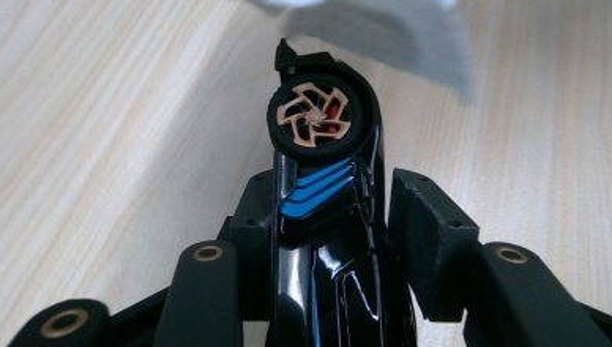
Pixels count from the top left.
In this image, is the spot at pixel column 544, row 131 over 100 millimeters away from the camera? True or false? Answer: true
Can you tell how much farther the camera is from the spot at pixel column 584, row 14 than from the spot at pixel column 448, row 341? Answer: The gap is 60 millimeters.
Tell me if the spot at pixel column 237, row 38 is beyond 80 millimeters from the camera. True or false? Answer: true
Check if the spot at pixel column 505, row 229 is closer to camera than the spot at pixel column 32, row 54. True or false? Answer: true
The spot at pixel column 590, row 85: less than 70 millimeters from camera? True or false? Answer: false
